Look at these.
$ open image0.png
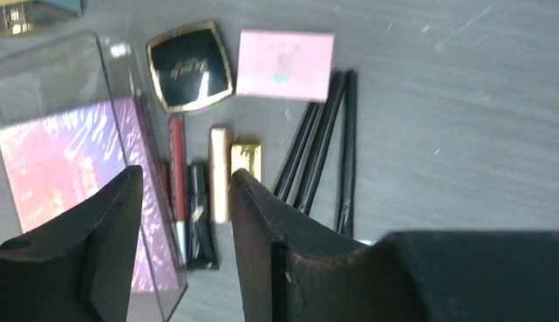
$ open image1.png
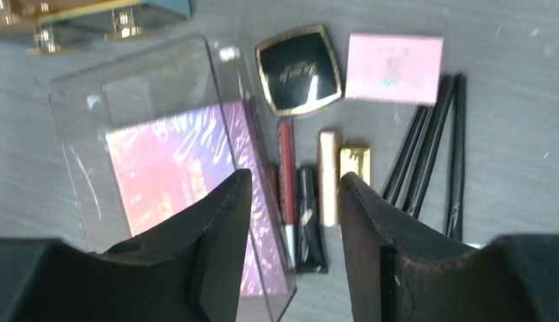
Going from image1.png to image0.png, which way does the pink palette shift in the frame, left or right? left
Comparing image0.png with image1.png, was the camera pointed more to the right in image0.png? yes
